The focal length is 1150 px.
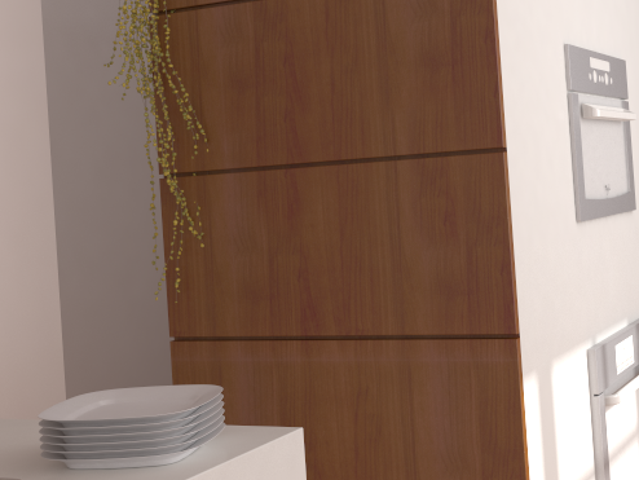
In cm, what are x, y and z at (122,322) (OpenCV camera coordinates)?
(-94, 39, 565)

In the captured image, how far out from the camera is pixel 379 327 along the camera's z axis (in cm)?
260

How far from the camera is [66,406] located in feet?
5.37

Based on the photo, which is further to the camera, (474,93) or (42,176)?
(42,176)

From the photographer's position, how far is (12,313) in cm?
542

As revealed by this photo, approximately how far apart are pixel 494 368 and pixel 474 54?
0.68m

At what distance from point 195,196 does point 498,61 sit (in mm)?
831

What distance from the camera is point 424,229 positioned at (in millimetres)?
2524

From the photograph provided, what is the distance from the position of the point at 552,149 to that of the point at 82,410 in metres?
1.48

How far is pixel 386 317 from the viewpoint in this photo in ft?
8.49

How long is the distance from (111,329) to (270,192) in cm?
305

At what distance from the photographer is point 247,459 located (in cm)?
157

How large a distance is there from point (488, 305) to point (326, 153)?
513mm

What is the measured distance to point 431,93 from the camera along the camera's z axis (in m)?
2.49

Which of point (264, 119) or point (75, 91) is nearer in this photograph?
point (264, 119)

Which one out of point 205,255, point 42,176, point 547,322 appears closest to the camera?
point 547,322

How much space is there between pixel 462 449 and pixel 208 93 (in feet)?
3.36

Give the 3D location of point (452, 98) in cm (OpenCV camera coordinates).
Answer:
(29, -31, 247)

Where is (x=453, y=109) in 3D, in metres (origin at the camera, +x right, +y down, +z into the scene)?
(0.29, -0.28, 2.47)

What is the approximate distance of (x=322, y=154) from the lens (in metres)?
2.63

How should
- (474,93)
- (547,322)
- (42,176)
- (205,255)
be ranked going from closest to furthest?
1. (474,93)
2. (547,322)
3. (205,255)
4. (42,176)

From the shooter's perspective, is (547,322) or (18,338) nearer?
(547,322)

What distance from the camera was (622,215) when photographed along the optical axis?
3304mm
